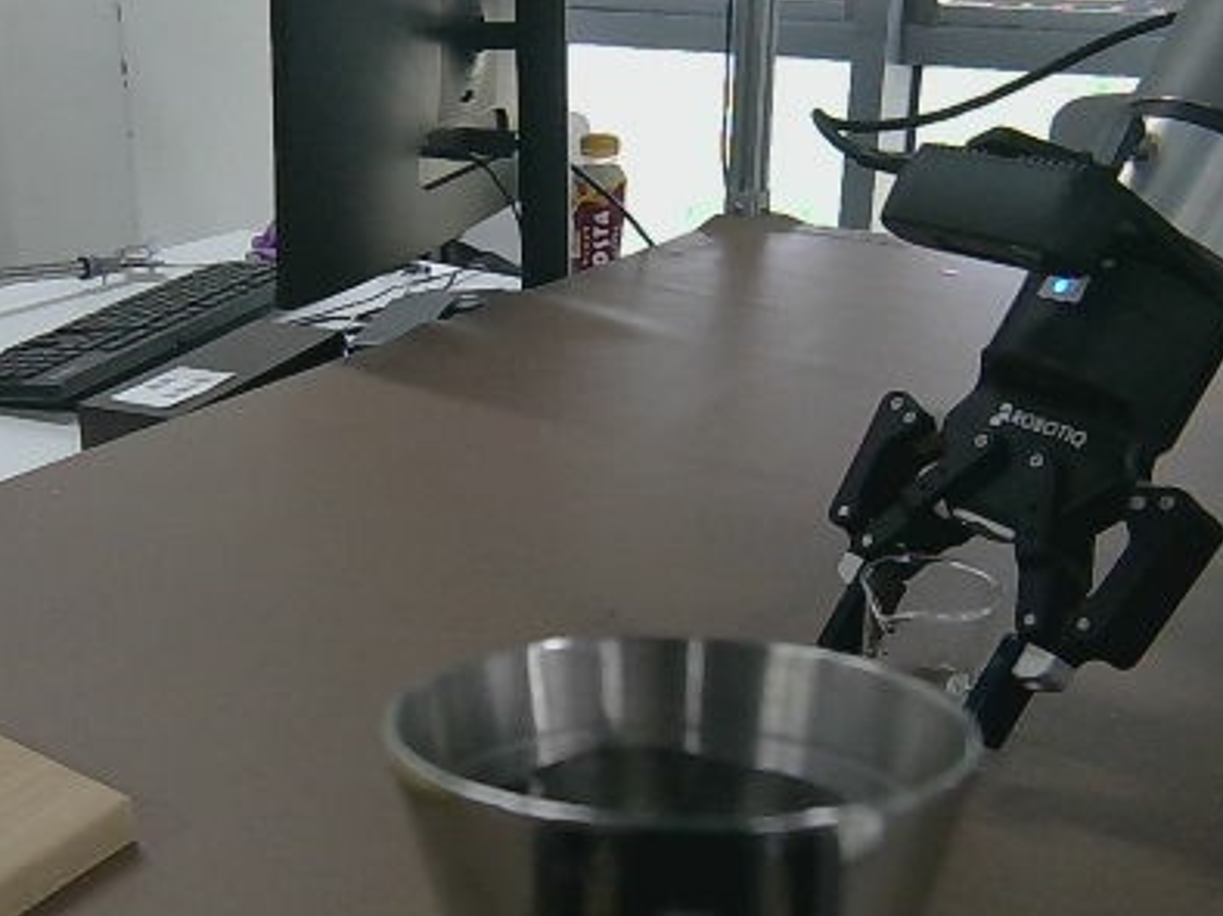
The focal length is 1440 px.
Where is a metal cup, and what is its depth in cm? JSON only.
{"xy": [681, 839], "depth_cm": 9.8}
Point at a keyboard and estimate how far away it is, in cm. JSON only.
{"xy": [116, 343], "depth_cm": 125.6}
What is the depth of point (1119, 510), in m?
0.485
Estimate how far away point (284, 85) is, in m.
0.918
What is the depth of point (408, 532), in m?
0.703
